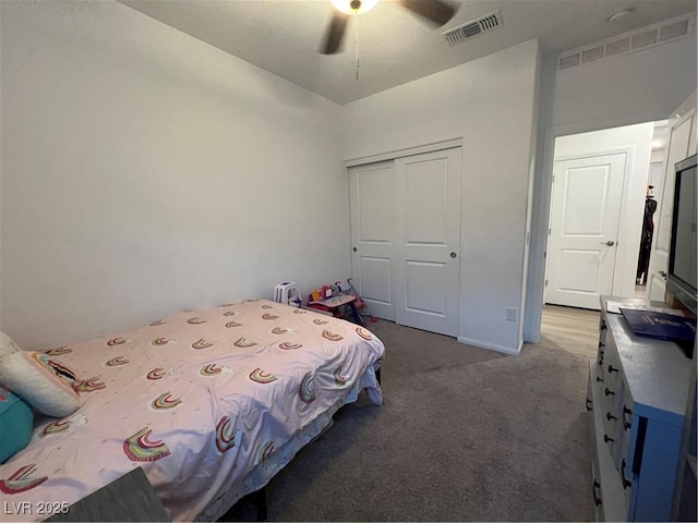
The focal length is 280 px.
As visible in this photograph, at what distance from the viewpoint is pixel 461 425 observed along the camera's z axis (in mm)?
1751

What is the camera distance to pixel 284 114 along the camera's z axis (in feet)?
9.53

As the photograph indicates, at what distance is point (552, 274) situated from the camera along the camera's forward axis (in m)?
4.03

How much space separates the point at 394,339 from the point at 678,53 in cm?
317

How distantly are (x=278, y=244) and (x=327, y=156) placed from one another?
1.28 meters

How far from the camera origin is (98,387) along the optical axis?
49.5 inches

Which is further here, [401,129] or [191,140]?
[401,129]

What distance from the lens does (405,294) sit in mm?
3332

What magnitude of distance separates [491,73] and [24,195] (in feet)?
11.2

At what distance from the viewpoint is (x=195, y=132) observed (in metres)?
2.29

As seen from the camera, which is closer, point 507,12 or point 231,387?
point 231,387

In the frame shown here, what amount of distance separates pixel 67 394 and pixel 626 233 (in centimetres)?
517

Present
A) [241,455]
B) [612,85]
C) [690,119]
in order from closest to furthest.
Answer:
[241,455] → [690,119] → [612,85]

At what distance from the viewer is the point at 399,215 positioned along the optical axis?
3.24 meters

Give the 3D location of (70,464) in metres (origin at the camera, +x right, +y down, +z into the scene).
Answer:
(-0.84, 0.61, 0.85)

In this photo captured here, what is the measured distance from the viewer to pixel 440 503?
4.17 feet

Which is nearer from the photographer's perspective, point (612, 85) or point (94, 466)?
point (94, 466)

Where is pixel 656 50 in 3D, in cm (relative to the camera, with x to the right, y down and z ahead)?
(229, -157, 211)

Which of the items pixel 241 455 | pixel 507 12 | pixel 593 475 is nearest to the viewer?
pixel 241 455

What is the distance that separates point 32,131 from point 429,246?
3093 mm

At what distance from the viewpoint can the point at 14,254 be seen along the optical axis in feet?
5.19

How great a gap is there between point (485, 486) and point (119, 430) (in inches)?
62.1

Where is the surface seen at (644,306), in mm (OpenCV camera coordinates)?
(1690, 259, 1620)
